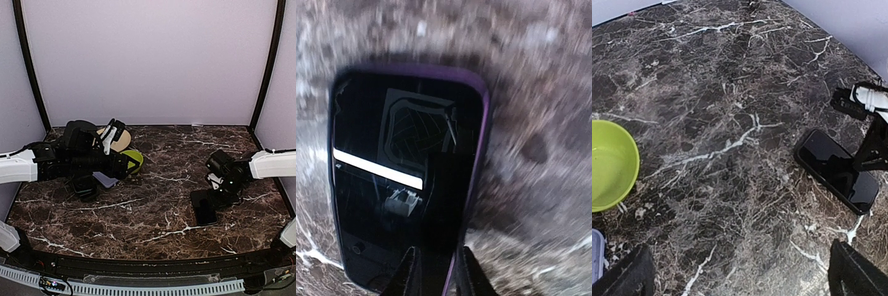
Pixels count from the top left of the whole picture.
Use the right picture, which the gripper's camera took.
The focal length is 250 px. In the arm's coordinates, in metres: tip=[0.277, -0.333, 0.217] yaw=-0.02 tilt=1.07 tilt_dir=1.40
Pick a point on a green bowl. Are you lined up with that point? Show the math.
Green bowl: at (593, 165)
Where the gripper would land, going straight down: (697, 276)
Gap right in the picture ≈ -0.141 m
Gap up in the picture ≈ 0.117 m
Picture right, in the arm's axes = (cos(yaw), sin(yaw)) = (cos(-0.02), sin(-0.02)) = (1.000, -0.020)
Picture up, in the arm's axes = (-sin(yaw), cos(yaw)) = (0.020, 1.000)
Move = gap right * picture right + gap up * picture up = -0.141 * (1.000, -0.020) + 0.117 * (0.020, 1.000) = (-0.139, 0.120) m
Target = tip + move = (0.277, -0.333) + (-0.139, 0.120) = (0.138, -0.213) m
Distance to move = sqrt((-0.139)^2 + 0.120^2) = 0.184 m
Lined up (within 0.02 m)? 0.184 >= 0.02, so no
